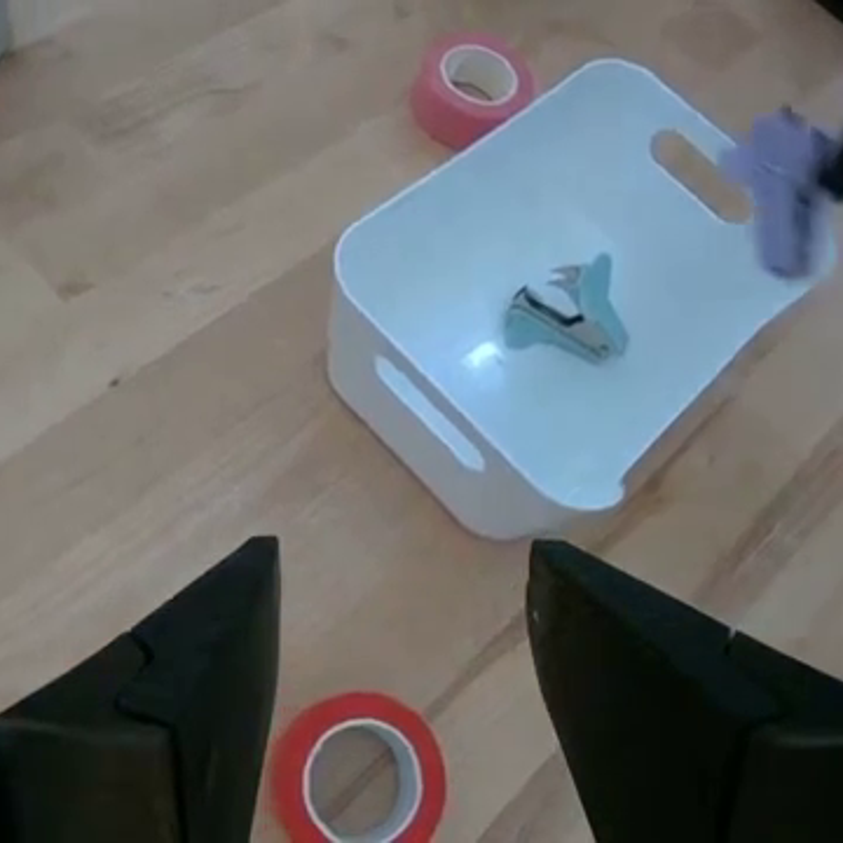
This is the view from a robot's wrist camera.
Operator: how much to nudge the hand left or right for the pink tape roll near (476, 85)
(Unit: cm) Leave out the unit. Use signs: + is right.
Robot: +7.1
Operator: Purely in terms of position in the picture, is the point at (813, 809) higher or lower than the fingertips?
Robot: lower
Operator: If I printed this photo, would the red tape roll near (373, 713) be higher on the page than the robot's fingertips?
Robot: no
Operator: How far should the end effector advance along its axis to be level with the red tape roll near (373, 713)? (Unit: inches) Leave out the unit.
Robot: 5.0
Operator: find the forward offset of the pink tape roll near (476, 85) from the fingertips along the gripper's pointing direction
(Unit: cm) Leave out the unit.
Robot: 36.6
